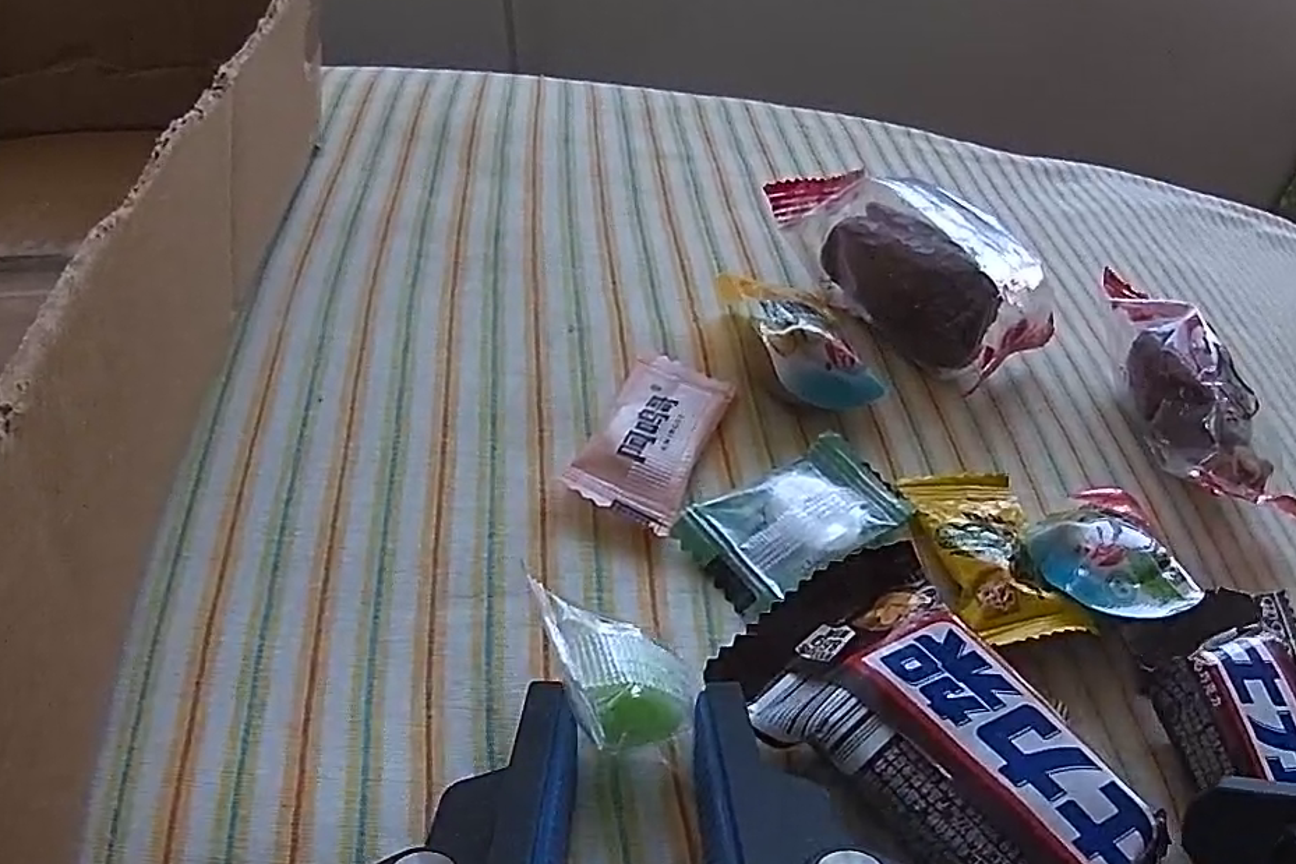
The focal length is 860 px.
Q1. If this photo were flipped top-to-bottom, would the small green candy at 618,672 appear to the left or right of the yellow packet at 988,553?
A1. left

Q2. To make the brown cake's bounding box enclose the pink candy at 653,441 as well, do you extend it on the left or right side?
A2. left

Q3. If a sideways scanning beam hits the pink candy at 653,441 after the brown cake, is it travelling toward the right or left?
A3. left

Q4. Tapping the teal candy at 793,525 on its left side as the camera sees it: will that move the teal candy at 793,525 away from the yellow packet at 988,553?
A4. no

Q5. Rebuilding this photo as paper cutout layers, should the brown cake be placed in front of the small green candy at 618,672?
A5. no

